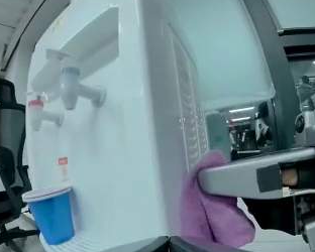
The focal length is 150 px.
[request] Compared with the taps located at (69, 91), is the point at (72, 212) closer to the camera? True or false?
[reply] False.
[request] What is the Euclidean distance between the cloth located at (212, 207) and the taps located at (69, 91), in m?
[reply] Around 0.189 m.
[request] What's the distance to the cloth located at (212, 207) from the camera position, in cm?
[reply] Around 12.0 cm.
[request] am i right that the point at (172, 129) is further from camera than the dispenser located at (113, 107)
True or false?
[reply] False.
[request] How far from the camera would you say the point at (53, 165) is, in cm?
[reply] Around 24.8 cm.
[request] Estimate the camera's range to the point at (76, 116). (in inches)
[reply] Around 8.8 in.
